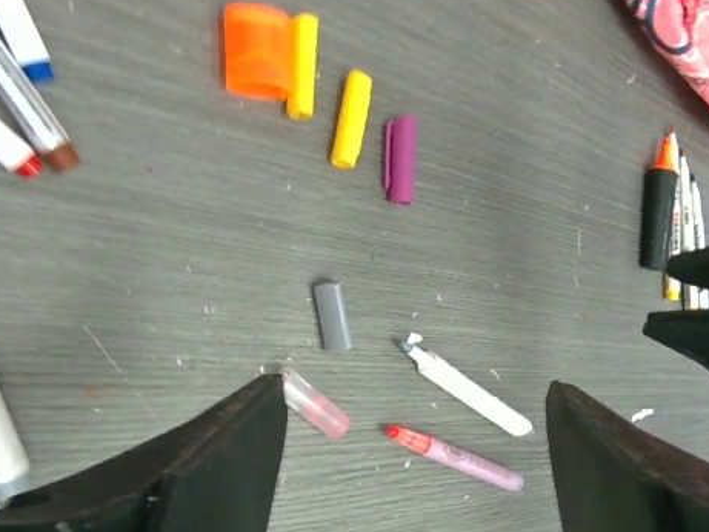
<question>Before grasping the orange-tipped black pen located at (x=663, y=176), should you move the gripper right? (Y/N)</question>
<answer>Y</answer>
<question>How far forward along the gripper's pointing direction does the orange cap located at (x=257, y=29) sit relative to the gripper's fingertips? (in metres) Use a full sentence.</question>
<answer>The approach-axis offset between the TCP and the orange cap located at (x=257, y=29) is 0.154 m.</answer>
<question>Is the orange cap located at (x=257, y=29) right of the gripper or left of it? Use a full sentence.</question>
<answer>Aligning the TCP with the orange cap located at (x=257, y=29) requires a shift to the left.</answer>
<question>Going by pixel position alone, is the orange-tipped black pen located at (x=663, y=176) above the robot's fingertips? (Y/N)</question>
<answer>Y.</answer>
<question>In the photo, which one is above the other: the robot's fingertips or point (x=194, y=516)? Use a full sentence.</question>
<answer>In the photo, the robot's fingertips are above point (x=194, y=516).</answer>
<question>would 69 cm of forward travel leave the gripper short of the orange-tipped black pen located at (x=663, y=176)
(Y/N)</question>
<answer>N</answer>
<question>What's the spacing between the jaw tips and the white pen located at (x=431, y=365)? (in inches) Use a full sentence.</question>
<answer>The separation between the fingertips and the white pen located at (x=431, y=365) measures 6.1 in.</answer>
